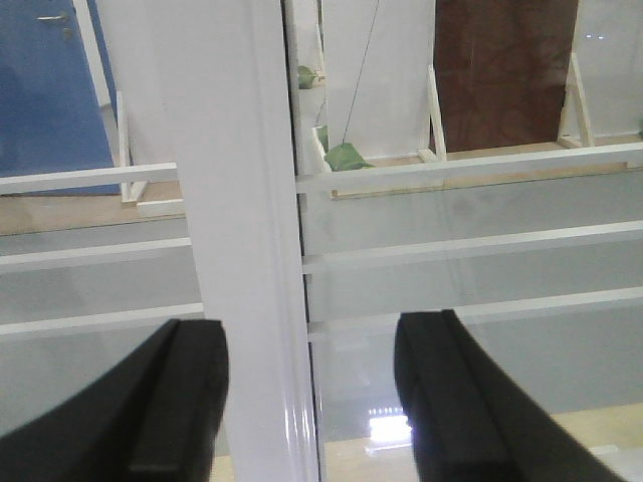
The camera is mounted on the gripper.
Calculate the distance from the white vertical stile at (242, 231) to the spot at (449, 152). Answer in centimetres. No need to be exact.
Close to 17 centimetres.
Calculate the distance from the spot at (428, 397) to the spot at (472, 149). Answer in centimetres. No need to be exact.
Close to 33 centimetres.
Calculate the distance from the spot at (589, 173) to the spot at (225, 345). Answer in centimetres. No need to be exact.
Close to 35 centimetres.
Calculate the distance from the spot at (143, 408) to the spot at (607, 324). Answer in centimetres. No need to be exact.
Close to 47 centimetres.
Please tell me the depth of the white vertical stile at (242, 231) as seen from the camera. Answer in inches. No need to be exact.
Close to 15 inches.
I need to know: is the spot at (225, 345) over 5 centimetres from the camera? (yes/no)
Yes.
